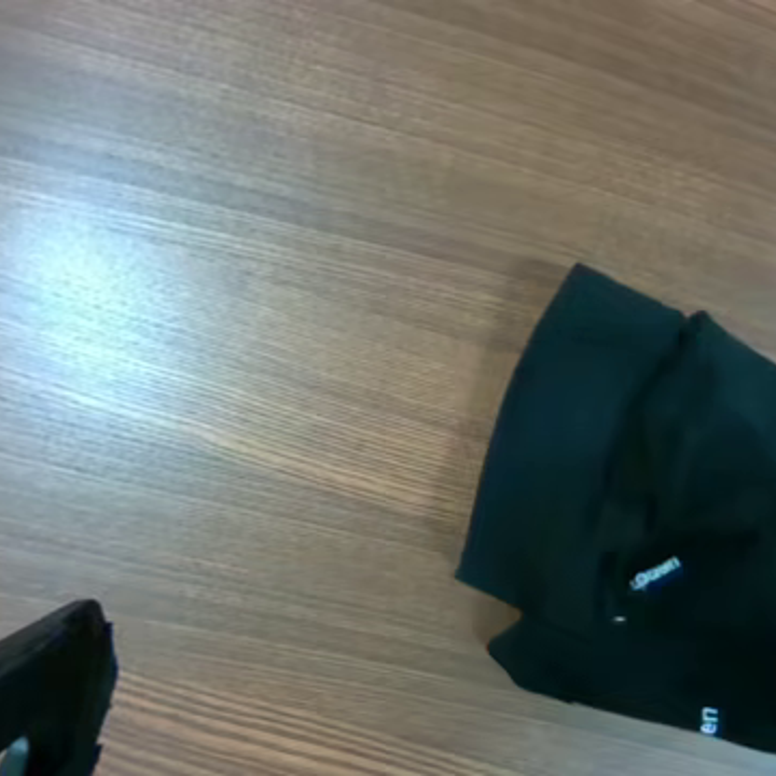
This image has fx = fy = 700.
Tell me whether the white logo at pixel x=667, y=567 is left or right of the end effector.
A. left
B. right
B

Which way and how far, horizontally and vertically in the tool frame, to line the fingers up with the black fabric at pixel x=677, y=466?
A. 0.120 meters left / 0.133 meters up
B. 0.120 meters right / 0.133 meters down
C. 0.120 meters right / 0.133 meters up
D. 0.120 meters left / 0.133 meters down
B

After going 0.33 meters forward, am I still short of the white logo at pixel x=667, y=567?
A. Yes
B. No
B

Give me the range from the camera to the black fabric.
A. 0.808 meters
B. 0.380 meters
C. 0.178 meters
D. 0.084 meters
B

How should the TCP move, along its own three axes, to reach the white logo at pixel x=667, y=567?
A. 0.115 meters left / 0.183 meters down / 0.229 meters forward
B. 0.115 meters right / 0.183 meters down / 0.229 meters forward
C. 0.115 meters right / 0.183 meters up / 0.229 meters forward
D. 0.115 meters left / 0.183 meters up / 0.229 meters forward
B

